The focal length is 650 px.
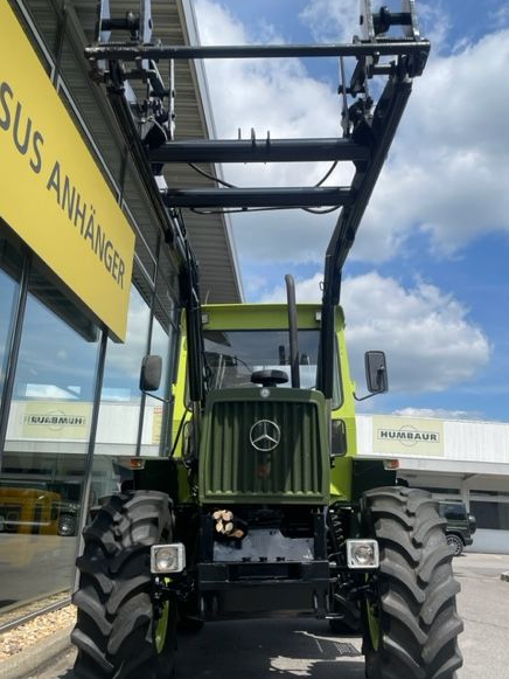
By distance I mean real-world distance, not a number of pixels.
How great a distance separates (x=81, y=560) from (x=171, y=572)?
572 mm

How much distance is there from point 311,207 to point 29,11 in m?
3.56

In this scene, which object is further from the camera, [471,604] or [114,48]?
[471,604]

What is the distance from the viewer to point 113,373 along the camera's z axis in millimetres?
9023

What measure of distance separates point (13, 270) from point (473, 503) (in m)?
27.4

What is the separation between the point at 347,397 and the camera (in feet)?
18.6

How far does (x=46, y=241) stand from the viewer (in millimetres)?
5878

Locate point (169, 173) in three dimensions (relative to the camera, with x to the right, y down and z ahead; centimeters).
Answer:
(-113, -222, 881)

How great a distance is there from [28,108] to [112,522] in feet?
11.4

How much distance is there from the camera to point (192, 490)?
5.06 metres

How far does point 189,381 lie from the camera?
5.32m

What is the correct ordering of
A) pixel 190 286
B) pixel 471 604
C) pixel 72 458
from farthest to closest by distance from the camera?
pixel 471 604
pixel 72 458
pixel 190 286

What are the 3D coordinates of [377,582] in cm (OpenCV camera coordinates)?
(77, 152, 406)

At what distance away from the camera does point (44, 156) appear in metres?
5.84

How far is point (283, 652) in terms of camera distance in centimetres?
573

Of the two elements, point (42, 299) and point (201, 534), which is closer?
point (201, 534)

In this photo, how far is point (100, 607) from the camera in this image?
12.8 feet

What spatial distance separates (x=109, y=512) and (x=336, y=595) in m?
1.62

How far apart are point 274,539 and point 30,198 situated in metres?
3.40

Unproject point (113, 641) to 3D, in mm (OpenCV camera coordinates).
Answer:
(-825, 1767, 3824)

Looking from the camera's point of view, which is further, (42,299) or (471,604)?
(471,604)

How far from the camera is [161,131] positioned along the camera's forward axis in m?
4.21

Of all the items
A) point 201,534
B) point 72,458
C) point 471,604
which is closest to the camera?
point 201,534
